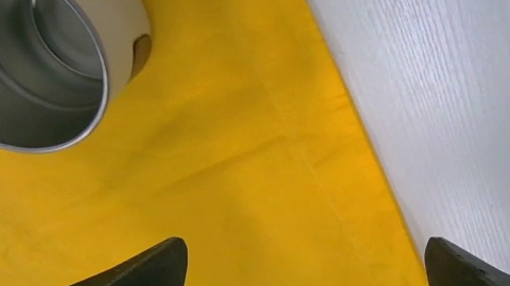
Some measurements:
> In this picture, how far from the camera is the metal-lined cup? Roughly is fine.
~22 cm
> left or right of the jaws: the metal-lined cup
Left
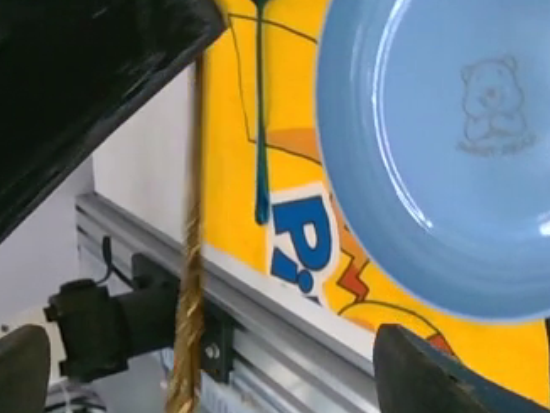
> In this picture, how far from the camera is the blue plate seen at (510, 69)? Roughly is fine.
~29 cm
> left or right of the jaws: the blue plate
Right
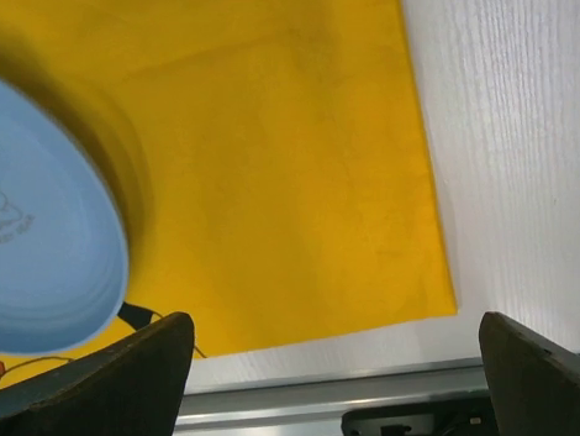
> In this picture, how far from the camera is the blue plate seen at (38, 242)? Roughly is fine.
~30 cm
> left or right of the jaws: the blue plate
Left
